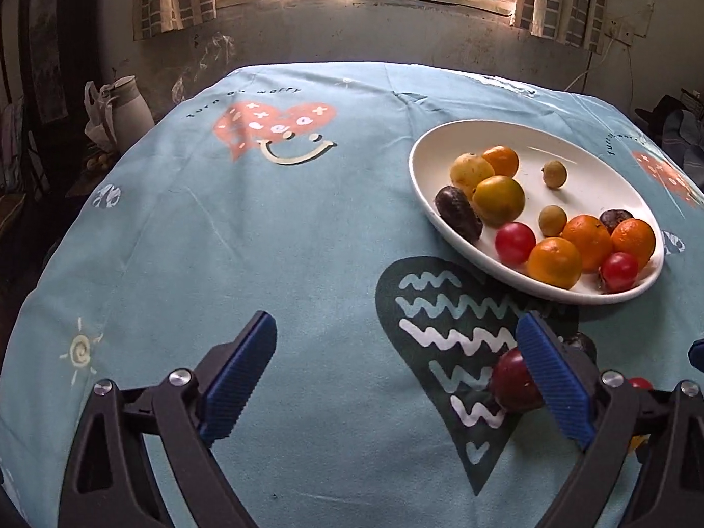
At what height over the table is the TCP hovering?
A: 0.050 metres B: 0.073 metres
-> A
